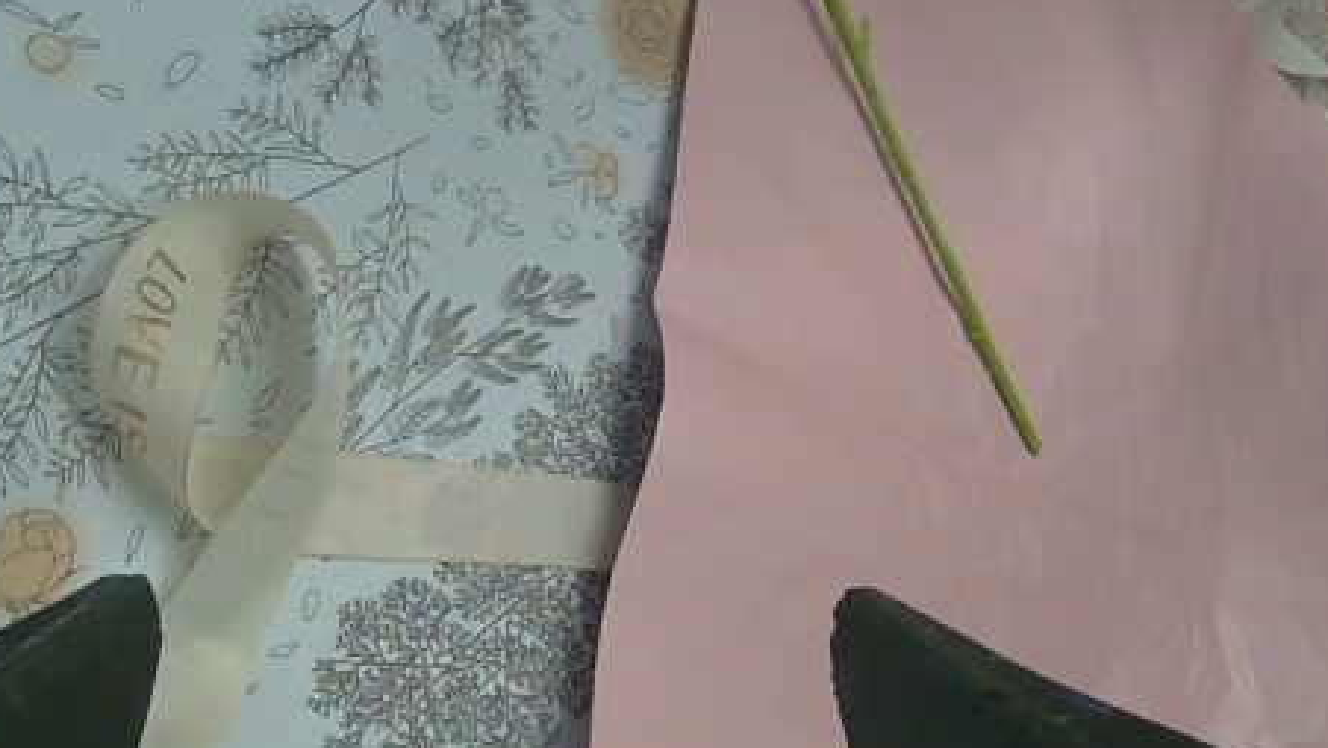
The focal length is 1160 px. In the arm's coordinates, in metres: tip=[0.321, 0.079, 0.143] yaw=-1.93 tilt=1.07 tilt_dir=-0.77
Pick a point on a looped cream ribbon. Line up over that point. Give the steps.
Looped cream ribbon: at (284, 502)
Where the gripper would land: (157, 580)
Error right in the image ≈ 0.024 m
Error up in the image ≈ 0.018 m
Image right, in the arm's axes = (cos(yaw), sin(yaw)) = (cos(-1.93), sin(-1.93)) = (-0.352, -0.936)
Image up, in the arm's axes = (-sin(yaw), cos(yaw)) = (0.936, -0.352)
Move = error right × image right + error up × image up = 0.024 × (-0.352, -0.936) + 0.018 × (0.936, -0.352) = (0.008, -0.029) m
Target = tip + move = (0.321, 0.079) + (0.008, -0.029) = (0.329, 0.050) m
Length of the move = √(0.008² + (-0.029)²) = 0.030 m
Lined up before moving (within 0.02 m)? 0.030 ≥ 0.02, so no
